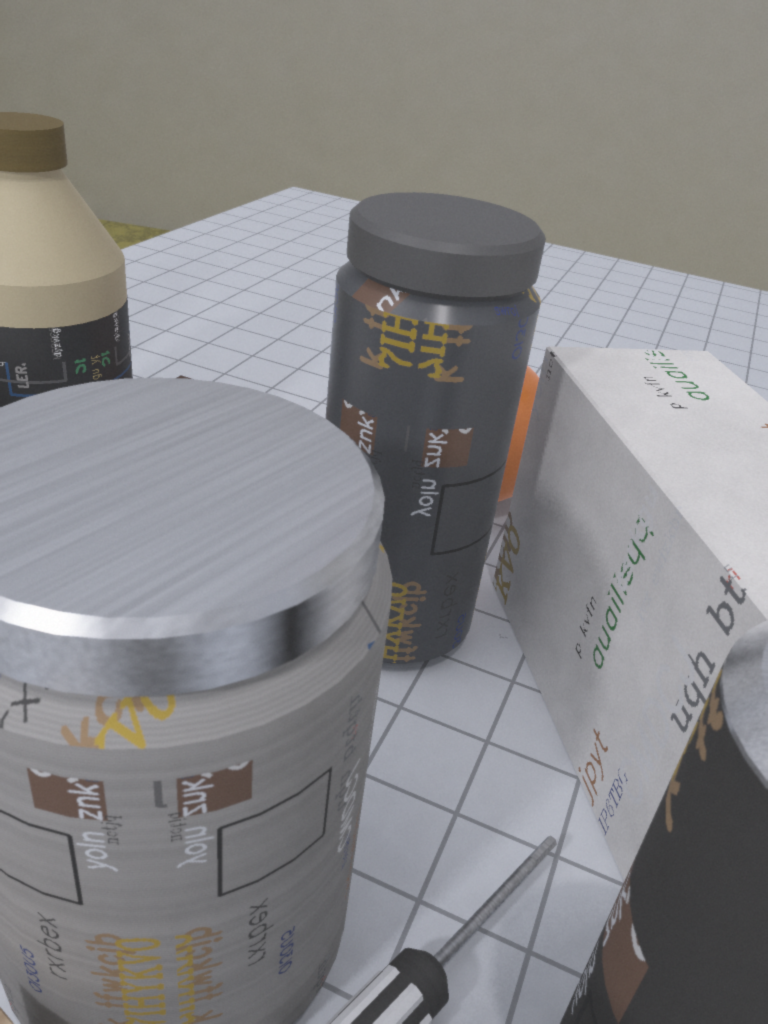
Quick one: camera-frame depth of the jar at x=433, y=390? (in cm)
23.4 cm

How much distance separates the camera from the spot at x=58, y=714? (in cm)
12.0 cm

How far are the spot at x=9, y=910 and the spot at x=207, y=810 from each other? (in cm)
5.2 cm

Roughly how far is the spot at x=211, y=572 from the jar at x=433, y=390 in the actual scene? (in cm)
12.5 cm

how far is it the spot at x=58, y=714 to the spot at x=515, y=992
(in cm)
15.0 cm

